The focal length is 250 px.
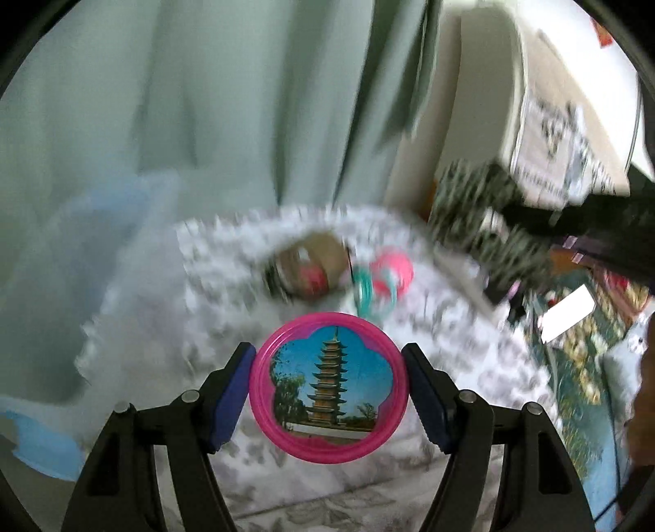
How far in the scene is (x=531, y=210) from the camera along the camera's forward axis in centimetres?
9.6

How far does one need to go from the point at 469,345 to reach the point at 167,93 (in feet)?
1.90

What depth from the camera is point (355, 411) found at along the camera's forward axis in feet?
0.31

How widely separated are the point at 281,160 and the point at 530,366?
1.794ft

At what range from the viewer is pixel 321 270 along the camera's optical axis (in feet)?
0.96

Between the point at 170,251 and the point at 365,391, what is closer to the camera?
the point at 365,391

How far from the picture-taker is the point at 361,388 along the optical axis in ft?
0.33

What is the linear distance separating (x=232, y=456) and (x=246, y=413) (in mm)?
50

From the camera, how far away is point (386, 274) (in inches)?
12.23

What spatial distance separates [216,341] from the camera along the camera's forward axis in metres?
0.27

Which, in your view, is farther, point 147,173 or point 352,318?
point 147,173

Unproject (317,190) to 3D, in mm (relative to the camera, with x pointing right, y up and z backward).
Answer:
(-16, 176, -472)

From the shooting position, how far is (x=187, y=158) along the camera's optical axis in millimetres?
346

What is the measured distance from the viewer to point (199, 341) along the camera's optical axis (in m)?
0.27

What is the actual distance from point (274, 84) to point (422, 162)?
0.34 m

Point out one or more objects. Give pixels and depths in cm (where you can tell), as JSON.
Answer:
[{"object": "pink round mirror", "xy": [328, 388]}, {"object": "floral blanket", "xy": [246, 442], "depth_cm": 19.7}]

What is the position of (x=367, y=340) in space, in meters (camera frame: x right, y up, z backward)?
(0.019, -0.027, -0.113)

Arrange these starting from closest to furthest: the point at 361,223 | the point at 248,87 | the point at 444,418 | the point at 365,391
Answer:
the point at 444,418, the point at 365,391, the point at 248,87, the point at 361,223
